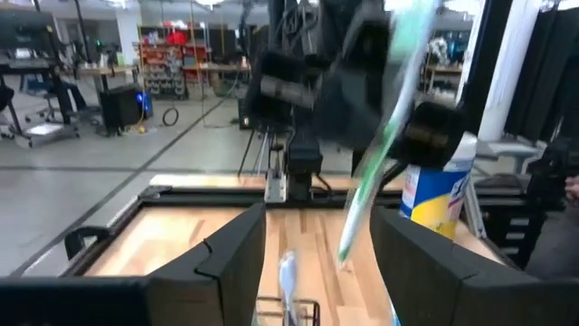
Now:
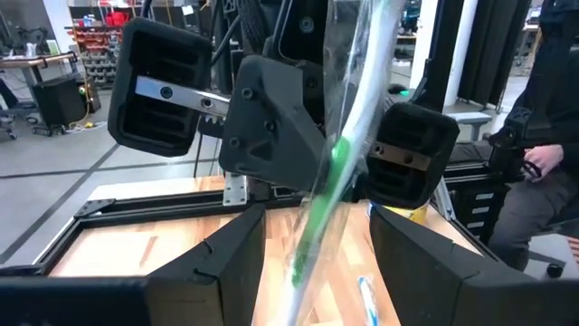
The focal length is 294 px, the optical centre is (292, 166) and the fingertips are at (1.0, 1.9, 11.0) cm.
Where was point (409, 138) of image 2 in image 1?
[433, 124]
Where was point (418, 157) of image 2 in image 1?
[439, 138]
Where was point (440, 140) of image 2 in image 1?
[455, 126]
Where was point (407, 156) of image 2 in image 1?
[430, 136]
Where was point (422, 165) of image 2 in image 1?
[441, 143]
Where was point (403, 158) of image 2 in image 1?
[428, 137]
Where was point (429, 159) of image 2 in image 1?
[448, 141]
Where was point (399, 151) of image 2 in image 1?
[424, 133]
